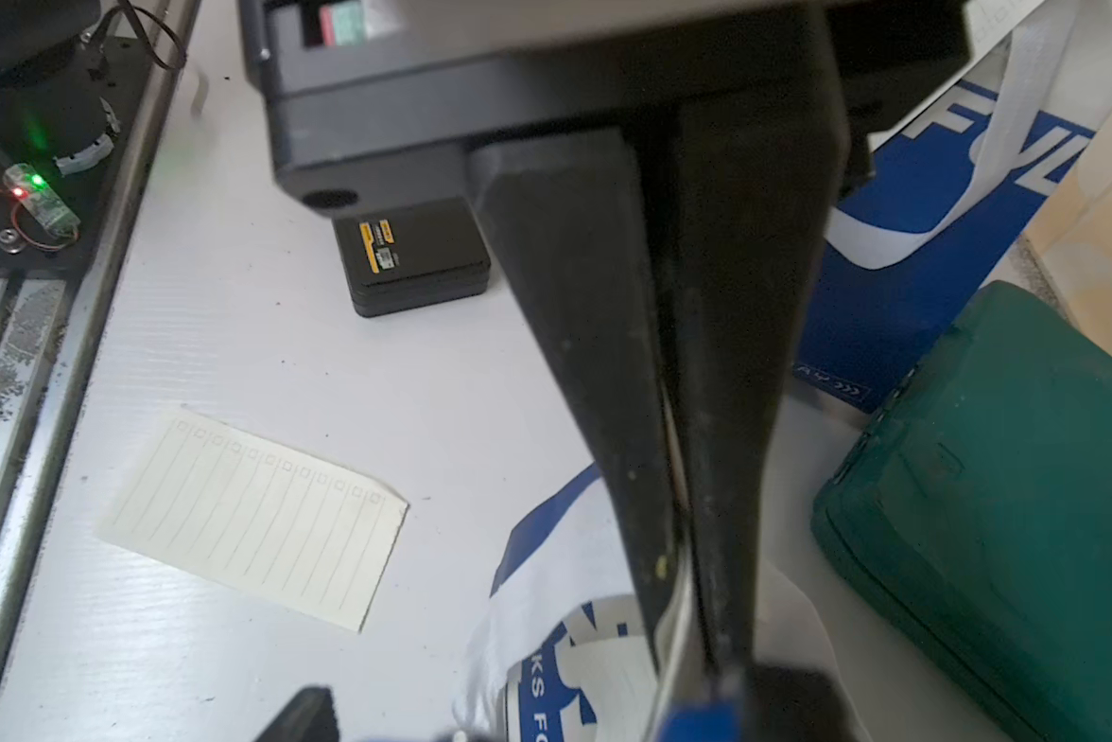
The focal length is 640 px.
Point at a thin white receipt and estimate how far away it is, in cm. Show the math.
Pixel: (233, 506)
Edge pixels: (137, 472), (385, 564)
Span in the image = sqrt((385 - 137)**2 + (564 - 472)**2) = 265 px
Physical span ~ 14.0 cm
Depth = focal length * physical span / span in the image = 640 * 14.0 / 265 = 33.8 cm
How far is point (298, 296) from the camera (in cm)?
40.4
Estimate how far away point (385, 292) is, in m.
0.394
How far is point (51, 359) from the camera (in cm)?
36.3
